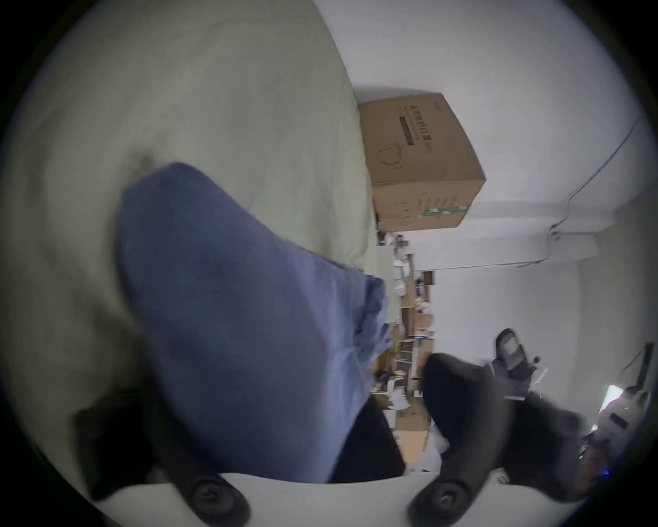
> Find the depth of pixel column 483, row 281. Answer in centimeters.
259.8 cm or so.
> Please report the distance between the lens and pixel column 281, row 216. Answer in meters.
The camera is 0.130 m from pixel column 281, row 216.
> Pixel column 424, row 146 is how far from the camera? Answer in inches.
Depth: 26.4 in.
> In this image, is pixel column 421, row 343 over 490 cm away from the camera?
no
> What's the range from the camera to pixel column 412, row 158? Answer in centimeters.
It's roughly 67.8 cm from the lens.
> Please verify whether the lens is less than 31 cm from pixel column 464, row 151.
no
